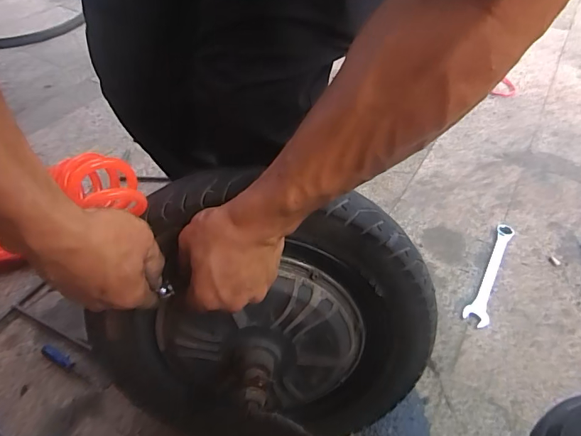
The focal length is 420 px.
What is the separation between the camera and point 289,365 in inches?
17.23

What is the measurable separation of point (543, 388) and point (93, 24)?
732 mm

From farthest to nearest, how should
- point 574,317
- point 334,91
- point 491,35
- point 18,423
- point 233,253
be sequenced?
point 574,317
point 18,423
point 233,253
point 334,91
point 491,35

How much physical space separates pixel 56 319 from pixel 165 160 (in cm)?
31.5

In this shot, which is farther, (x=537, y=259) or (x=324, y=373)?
(x=537, y=259)

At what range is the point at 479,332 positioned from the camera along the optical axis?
26.20 inches

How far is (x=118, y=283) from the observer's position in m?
0.306

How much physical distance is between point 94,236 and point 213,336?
0.185 metres

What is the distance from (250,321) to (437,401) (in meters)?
0.341

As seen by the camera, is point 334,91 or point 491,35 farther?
point 334,91

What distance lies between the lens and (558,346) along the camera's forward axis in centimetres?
65.7

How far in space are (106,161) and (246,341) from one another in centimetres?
21.0

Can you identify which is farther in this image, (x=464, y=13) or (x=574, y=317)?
(x=574, y=317)

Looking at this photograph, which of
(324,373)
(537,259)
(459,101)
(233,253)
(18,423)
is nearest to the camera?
(459,101)

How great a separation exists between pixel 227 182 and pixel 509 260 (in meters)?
0.611

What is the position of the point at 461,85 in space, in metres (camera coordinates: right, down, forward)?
(0.088, -0.068, 0.220)

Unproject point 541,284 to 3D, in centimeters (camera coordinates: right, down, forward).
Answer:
(43.9, 11.6, 74.3)

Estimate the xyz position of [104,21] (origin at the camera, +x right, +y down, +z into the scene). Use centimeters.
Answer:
(-18.5, -19.5, 42.1)

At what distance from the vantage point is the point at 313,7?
0.325 metres

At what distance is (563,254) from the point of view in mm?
778

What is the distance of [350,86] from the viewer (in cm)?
25.7

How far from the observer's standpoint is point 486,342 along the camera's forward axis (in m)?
0.654

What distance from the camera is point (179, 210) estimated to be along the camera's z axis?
363 mm
